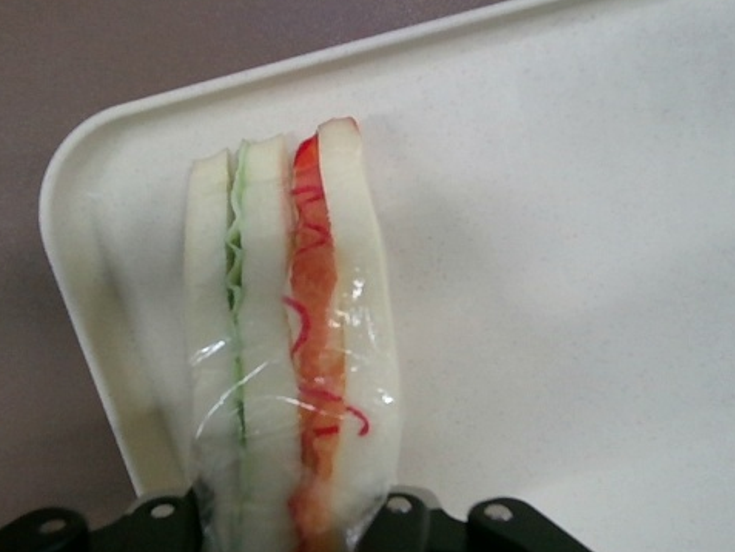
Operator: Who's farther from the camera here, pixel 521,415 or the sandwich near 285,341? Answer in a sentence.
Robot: Seen from the camera, of pixel 521,415 and the sandwich near 285,341 the further one is pixel 521,415.
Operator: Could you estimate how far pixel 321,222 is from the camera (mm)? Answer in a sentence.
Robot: The camera is separated from pixel 321,222 by 139 mm.
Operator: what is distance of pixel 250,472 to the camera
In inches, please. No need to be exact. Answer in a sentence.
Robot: Pixel 250,472 appears at a camera distance of 5 in.
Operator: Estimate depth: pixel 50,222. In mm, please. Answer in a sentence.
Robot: From the viewpoint of this photo, pixel 50,222 is 179 mm away.
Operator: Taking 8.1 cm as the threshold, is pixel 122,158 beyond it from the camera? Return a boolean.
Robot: True
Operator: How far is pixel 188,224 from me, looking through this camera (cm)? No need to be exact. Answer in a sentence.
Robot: Looking through the camera, pixel 188,224 is about 14 cm away.
